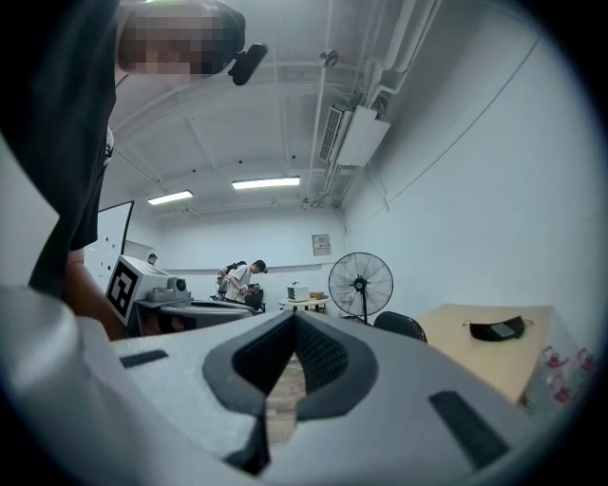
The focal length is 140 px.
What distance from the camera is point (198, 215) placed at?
3825mm

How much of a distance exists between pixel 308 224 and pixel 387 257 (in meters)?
2.282

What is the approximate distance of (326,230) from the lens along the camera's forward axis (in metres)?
3.921

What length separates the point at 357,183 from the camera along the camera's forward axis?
283.9 centimetres

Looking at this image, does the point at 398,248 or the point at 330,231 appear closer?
the point at 398,248

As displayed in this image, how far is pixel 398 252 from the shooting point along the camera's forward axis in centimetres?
183.2

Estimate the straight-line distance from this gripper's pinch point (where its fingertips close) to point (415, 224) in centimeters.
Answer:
207.0

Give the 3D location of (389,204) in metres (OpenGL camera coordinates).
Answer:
(1.479, 0.612, -1.936)

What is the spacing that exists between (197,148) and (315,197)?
2.965 m

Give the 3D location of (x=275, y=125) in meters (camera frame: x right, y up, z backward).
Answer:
(-0.302, 1.963, -1.970)

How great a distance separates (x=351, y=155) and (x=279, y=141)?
4.288 feet

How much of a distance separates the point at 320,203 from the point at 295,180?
5.149ft

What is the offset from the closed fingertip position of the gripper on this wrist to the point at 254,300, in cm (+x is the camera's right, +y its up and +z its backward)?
(-97.5, -133.3, -321.0)

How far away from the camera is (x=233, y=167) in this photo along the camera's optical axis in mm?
2738

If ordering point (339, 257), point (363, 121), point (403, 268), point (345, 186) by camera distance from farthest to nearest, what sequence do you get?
point (339, 257) > point (345, 186) > point (403, 268) > point (363, 121)

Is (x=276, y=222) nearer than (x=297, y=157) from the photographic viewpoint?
No

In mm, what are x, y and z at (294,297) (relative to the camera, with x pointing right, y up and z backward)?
(12, -964, -2482)

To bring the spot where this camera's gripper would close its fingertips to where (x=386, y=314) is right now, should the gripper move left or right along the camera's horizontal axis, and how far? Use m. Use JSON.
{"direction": "right", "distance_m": 0.541}

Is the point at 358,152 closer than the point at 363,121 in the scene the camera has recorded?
No

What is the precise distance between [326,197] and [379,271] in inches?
105.44

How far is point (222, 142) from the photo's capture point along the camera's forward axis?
214.6cm

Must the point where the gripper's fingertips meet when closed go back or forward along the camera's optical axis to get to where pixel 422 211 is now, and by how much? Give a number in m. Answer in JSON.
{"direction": "forward", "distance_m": 1.239}

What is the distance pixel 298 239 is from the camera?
3.840 metres

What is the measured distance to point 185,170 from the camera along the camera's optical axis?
2.560 meters

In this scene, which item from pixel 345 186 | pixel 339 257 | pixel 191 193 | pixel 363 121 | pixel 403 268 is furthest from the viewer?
pixel 339 257

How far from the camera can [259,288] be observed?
11.744ft

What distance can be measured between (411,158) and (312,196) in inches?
102.79
